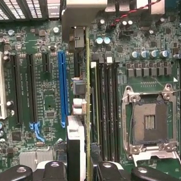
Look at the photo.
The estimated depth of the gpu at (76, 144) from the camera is 126 millimeters.
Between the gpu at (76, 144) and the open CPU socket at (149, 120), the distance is 183 millimeters.
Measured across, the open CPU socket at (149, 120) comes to 77 millimeters.
